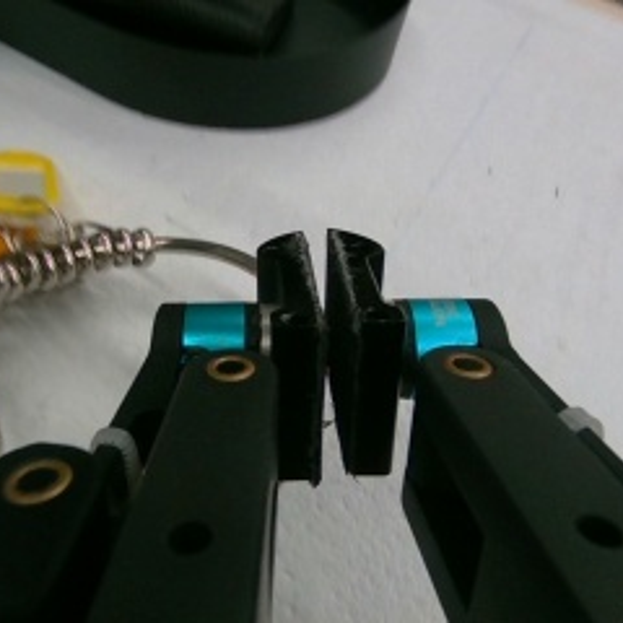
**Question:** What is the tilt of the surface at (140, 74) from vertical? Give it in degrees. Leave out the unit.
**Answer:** 0

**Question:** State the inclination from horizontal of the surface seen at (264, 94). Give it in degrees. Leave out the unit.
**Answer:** 88

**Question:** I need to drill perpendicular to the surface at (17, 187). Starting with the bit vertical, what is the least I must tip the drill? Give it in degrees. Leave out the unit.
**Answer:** 10

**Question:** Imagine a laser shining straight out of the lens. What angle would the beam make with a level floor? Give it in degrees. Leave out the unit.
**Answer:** 53

